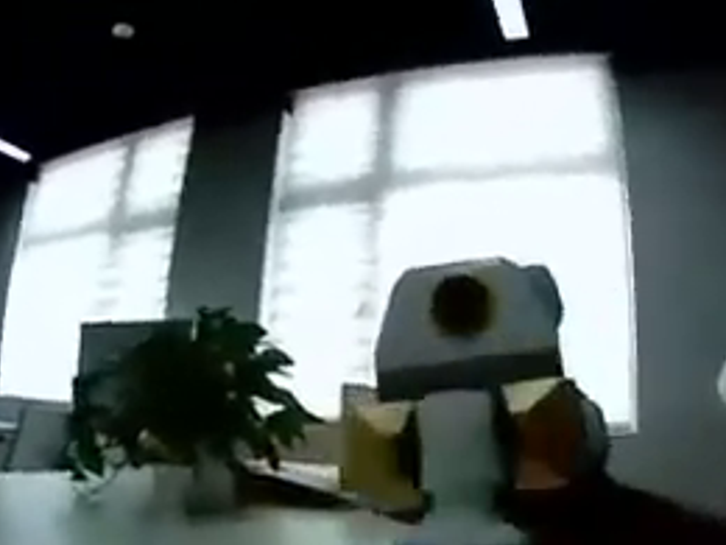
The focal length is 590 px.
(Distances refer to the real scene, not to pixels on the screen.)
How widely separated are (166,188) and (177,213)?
242 mm

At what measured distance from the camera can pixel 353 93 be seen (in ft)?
11.090

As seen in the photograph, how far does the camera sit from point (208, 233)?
3.434 m

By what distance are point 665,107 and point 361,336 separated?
1931mm

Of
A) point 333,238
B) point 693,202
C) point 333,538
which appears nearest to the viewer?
point 333,538

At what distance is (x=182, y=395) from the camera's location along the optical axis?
3.441 feet

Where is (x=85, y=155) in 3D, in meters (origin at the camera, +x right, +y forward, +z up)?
(-2.187, 4.181, 0.944)

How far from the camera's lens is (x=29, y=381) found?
3846 millimetres

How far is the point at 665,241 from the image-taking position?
2.419 meters

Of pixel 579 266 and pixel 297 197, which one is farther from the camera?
pixel 297 197

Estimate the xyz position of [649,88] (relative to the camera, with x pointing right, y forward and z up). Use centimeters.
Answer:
(142.2, 263.8, 97.4)

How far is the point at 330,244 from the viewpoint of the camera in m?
3.154

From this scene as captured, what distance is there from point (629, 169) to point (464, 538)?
2.838 m

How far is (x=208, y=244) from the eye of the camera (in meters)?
3.411

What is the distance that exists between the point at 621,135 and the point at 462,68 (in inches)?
37.97

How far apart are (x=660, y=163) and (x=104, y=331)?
3160 mm

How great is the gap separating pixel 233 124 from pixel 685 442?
10.213 ft

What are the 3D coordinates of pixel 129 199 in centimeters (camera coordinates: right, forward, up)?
(-161.7, 382.4, 52.0)

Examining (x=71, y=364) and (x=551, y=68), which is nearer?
(x=551, y=68)

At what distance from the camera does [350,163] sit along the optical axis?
3.247 m

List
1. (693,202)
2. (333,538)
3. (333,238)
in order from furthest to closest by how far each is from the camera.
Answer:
(333,238)
(693,202)
(333,538)

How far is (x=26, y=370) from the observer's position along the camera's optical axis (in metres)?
3.893

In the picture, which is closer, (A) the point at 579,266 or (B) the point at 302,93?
(A) the point at 579,266
